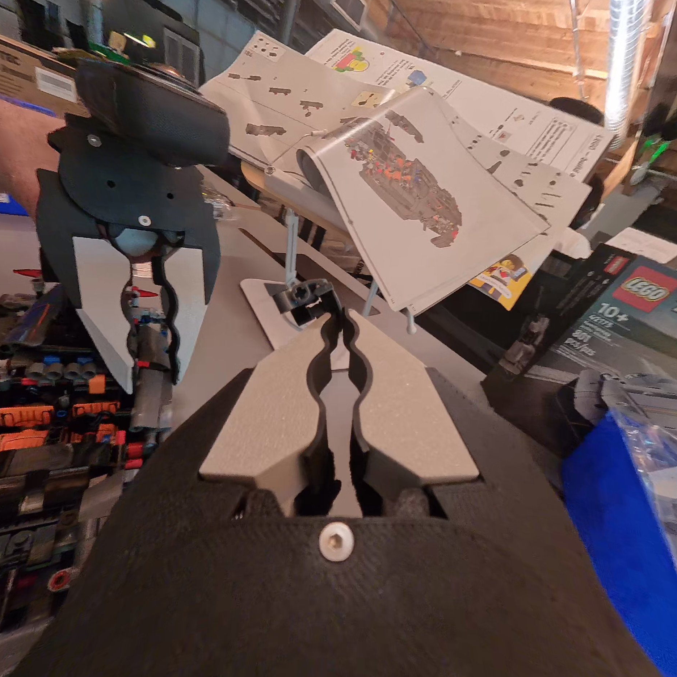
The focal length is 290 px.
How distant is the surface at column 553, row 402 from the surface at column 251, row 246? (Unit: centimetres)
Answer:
Looks like 59.8 cm.
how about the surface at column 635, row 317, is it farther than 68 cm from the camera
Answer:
No.
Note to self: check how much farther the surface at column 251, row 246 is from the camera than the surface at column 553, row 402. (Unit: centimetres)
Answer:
The surface at column 251, row 246 is farther by 21.8 cm.
